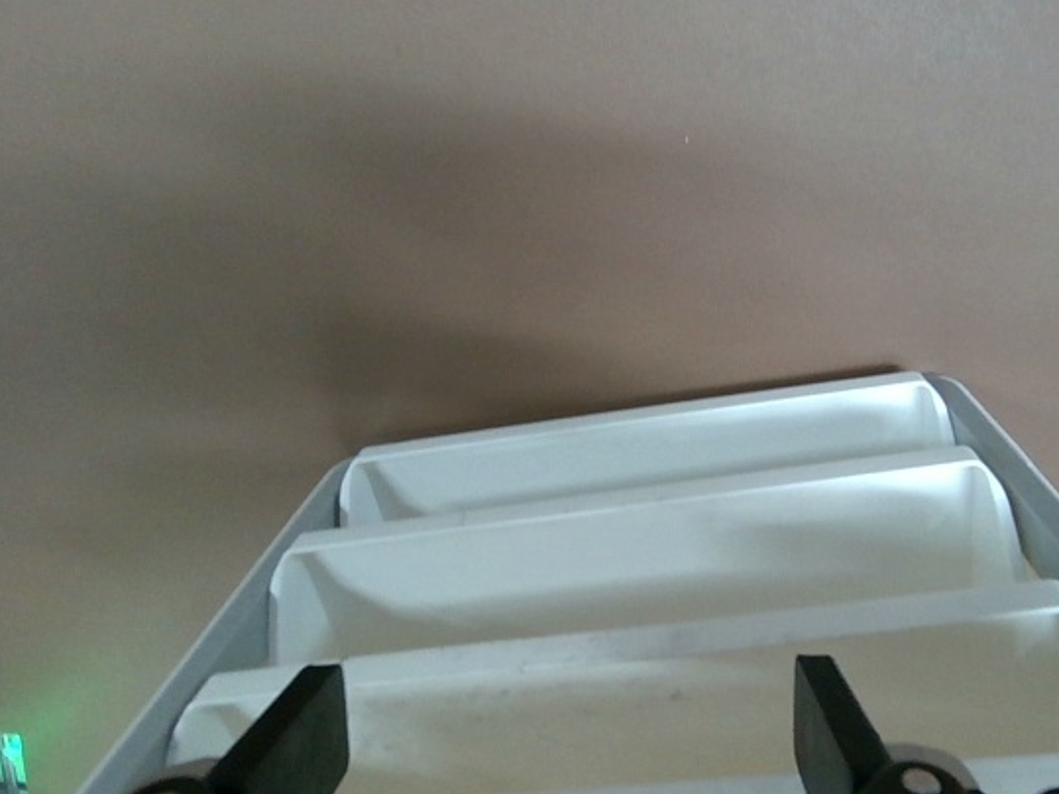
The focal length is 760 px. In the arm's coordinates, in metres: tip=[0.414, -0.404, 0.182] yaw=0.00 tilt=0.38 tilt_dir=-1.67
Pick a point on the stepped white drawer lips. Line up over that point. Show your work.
Stepped white drawer lips: pixel (659, 567)
Where the gripper would land: (614, 337)
Error right in the picture ≈ 0.019 m
Error up in the picture ≈ -0.054 m
Picture right, in the arm's axes = (cos(yaw), sin(yaw)) = (cos(0.00), sin(0.00)) = (1.000, 0.000)
Picture up, in the arm's axes = (-sin(yaw), cos(yaw)) = (0.000, 1.000)
Move = error right × picture right + error up × picture up = 0.019 × (1.000, 0.000) + (-0.054) × (0.000, 1.000) = (0.019, -0.054) m
New position = tip + move = (0.414, -0.404) + (0.019, -0.054) = (0.433, -0.458) m
Distance to move = √(0.019² + (-0.054)²) = 0.057 m
Lined up already (within 0.02 m)? 0.057 ≥ 0.02, so no
